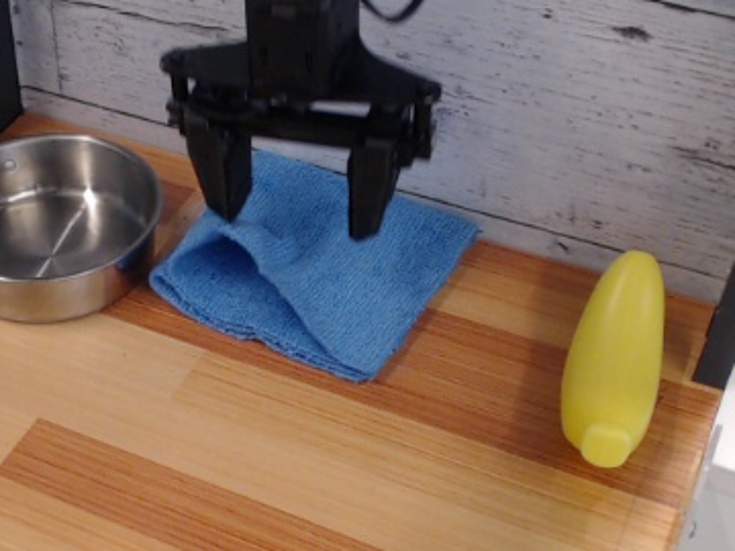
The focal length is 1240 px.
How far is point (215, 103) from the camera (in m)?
0.455
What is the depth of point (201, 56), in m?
0.451
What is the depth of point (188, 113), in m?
0.454
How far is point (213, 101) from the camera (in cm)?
45.5
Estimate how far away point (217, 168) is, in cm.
46.8
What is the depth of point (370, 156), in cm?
43.7
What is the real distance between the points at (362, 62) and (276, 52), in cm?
3.7
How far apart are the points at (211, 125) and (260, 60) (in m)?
0.035
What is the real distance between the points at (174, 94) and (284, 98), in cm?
5.1
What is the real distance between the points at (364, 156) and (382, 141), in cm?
0.8
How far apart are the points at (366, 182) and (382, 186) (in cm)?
0.6
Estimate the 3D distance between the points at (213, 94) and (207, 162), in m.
0.026
